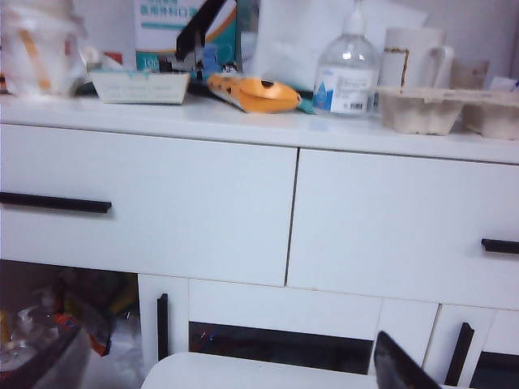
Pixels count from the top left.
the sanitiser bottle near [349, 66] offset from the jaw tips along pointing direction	16.9in
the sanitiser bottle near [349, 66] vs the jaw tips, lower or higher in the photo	higher
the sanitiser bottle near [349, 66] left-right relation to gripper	right
